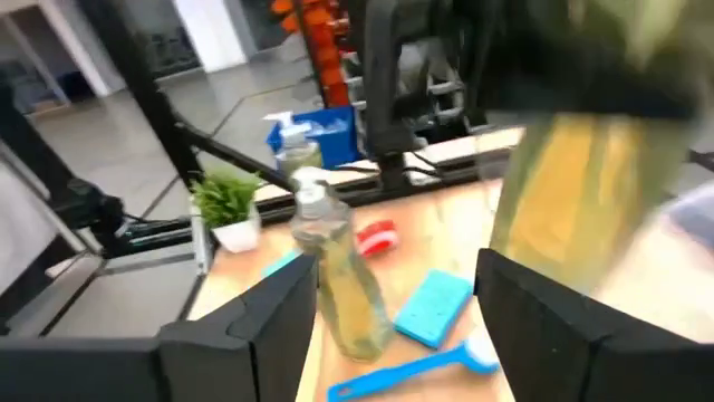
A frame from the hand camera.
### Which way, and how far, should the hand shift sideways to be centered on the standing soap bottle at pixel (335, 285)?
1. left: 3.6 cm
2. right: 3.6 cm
1

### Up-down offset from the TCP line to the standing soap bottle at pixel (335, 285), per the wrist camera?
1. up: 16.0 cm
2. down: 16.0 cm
2

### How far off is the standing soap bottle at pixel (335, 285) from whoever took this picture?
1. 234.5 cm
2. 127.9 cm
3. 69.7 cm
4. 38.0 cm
4

